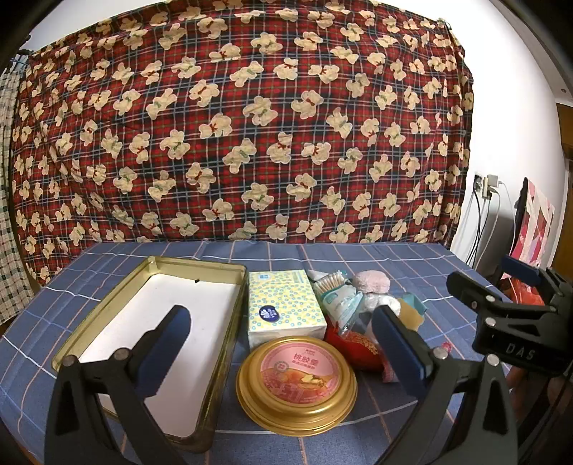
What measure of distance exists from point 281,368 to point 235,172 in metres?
0.424

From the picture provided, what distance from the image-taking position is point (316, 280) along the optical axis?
1.152ft

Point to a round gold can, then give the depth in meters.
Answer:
[297,385], 0.163 meters

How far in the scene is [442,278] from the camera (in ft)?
1.453

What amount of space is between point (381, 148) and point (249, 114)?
1.193 ft

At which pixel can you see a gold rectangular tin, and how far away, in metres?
(201,267), 0.367 metres

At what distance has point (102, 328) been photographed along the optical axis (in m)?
0.220

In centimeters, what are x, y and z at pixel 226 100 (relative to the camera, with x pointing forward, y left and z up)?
(39.9, 11.9, 32.0)

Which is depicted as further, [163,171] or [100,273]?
[163,171]

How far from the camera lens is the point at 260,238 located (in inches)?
22.84

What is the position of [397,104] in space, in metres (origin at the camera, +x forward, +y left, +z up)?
(0.460, -0.331, 0.398)

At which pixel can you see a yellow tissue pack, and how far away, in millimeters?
(282, 304), 269 millimeters

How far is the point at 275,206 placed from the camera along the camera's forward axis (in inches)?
21.27

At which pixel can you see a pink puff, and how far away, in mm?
[370,282], 354 mm

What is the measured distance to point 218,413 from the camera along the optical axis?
164mm

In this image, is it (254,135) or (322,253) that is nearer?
(254,135)

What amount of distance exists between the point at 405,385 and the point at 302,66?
0.581 m

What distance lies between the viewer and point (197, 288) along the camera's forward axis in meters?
0.357

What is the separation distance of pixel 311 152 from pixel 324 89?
0.165 m

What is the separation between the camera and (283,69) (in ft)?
1.284

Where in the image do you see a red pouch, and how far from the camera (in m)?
(354, 347), 0.210 m

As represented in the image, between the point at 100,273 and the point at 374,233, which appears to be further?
the point at 374,233
